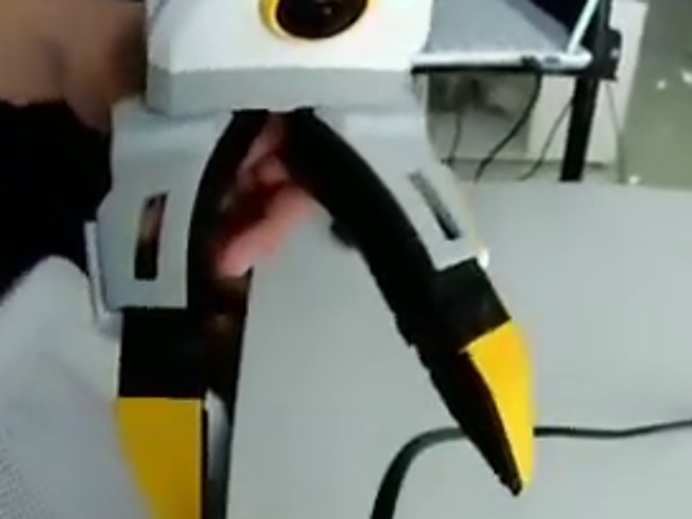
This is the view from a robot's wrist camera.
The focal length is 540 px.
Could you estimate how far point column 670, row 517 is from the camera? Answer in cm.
Point column 670, row 517 sits about 27.0 centimeters away.

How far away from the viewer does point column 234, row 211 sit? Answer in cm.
Estimated at 18.6 centimeters.

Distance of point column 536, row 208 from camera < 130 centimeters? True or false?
true

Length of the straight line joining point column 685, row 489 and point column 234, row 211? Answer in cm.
It's about 32.8 centimeters.

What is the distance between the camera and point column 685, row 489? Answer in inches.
11.2 inches, roughly.

